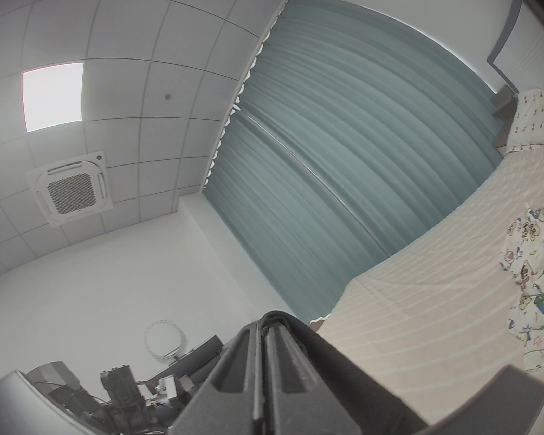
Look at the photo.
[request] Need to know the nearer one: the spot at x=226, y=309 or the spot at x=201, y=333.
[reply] The spot at x=201, y=333
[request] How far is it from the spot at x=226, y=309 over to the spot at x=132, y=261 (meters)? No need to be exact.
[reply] 1.6 m
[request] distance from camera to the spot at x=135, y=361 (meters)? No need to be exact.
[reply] 1.3 m
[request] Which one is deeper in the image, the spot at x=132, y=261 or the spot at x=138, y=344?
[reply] The spot at x=132, y=261
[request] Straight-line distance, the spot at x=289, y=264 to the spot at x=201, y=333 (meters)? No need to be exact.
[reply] 1.5 m
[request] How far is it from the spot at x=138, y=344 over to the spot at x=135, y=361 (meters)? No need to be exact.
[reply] 0.2 m
